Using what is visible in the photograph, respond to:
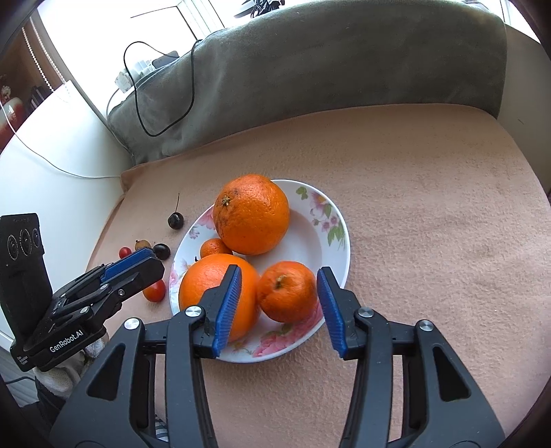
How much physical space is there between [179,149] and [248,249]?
33.8 cm

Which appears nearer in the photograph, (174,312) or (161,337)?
(161,337)

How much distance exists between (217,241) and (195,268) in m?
0.057

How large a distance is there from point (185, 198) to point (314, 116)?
0.247 m

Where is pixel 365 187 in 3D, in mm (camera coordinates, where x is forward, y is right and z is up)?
(208, 93, 32)

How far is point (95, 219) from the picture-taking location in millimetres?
398

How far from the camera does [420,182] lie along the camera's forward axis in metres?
0.184

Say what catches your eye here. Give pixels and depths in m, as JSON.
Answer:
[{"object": "peach-coloured cloth", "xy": [430, 224], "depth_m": 0.156}, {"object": "floral plate", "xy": [331, 214], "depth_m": 0.174}]

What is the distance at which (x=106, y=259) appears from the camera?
34.0cm

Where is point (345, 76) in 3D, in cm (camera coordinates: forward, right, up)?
(23.5, 9.4, 19.6)

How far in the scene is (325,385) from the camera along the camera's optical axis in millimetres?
117

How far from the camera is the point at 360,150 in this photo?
0.786 feet

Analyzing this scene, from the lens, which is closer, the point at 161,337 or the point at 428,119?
the point at 161,337

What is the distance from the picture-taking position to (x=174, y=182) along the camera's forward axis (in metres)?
0.382

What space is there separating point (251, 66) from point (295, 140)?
0.130 meters

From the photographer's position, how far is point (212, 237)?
0.761ft

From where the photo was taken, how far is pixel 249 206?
169 mm

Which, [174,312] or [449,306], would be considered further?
[174,312]
